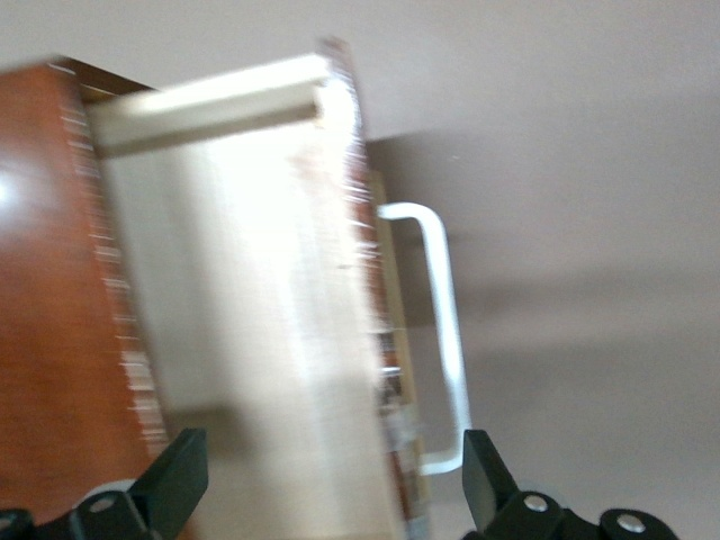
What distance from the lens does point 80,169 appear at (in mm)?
206

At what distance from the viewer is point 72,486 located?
0.243m

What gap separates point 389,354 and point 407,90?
0.246m

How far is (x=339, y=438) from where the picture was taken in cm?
30.6

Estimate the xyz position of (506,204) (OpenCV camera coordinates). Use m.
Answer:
(0.124, -0.061, 0.377)

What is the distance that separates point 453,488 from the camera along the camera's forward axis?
0.434m

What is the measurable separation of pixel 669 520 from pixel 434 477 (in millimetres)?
219

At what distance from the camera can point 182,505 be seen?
131 millimetres

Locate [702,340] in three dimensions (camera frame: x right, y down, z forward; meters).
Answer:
(0.292, 0.056, 0.372)

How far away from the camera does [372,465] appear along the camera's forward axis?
306mm

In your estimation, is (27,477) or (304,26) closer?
(27,477)

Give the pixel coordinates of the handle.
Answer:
[444, 338]

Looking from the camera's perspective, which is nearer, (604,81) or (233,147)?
(233,147)

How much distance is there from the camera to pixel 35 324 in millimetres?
226

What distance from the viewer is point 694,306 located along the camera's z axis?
368mm

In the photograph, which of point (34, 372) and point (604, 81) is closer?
point (34, 372)

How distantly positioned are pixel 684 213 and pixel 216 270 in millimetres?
372

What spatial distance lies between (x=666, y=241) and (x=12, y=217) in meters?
0.454
